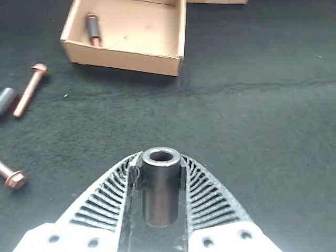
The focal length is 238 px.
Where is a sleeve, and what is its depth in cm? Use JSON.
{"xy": [160, 186], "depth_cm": 11.9}
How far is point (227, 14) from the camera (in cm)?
44.1
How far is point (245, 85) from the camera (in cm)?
36.0
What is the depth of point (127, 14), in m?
0.410
